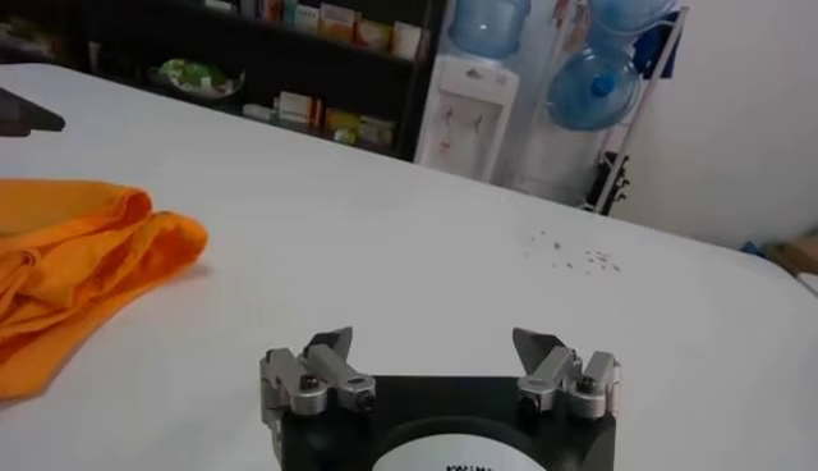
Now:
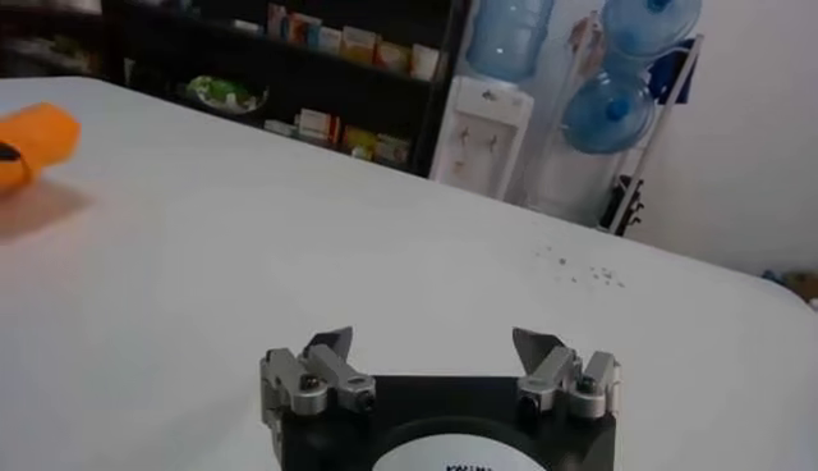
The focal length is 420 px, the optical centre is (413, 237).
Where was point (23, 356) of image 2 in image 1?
out of view
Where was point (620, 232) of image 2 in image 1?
[606, 209]
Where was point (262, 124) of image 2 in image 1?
[240, 109]
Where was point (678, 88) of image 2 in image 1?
[662, 63]
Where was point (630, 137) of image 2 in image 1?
[616, 113]
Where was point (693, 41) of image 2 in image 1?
[677, 14]
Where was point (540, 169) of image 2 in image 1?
[525, 148]
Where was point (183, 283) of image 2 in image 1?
[162, 289]
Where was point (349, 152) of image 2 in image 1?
[332, 136]
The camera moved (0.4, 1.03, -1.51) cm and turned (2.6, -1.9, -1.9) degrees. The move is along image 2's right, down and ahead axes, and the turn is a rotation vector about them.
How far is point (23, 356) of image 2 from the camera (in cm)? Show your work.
In image 1: out of view, so can't triangulate
Depth by eye ≈ 23.2 cm
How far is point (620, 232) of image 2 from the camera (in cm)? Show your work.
In image 1: (606, 209)
Lens distortion: small
Without the rotation = (606, 209) rotated by (-2.6, 1.9, 1.9) degrees = (623, 235)
Disparity in x = 623 - 620 = 3 px, too small to triangulate
Depth by eye ≈ 177.5 cm
